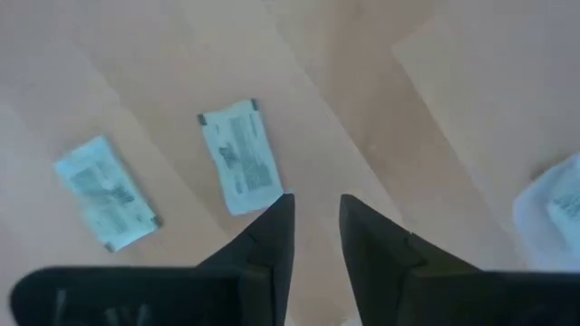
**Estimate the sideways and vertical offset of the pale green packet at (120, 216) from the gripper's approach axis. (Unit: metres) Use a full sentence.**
Aligning the claw with the pale green packet at (120, 216) in the gripper frame takes 0.109 metres left and 0.032 metres down.

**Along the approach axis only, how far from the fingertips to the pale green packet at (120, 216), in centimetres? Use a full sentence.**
Moving straight along its axis, the tool tip reaches the level of the pale green packet at (120, 216) after 5.0 centimetres.

